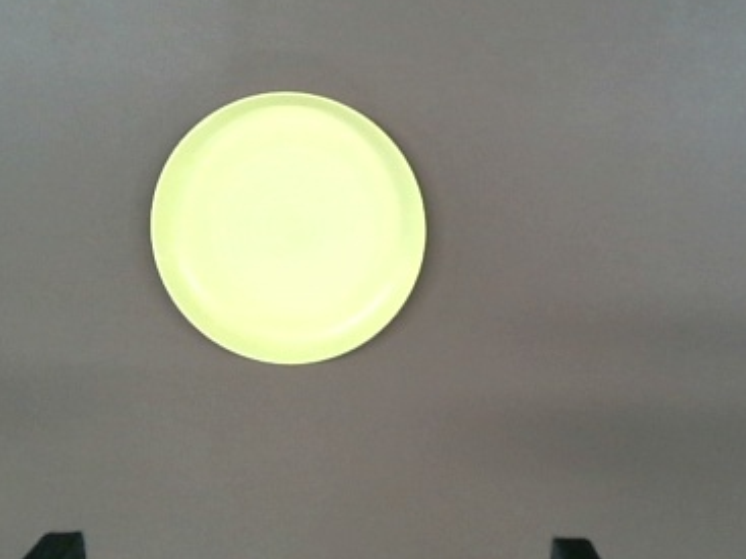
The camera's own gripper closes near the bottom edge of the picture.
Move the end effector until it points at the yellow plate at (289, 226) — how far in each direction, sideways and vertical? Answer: 1.9 in to the left, 1.8 in up
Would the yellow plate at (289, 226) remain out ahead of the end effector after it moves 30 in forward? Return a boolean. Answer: False
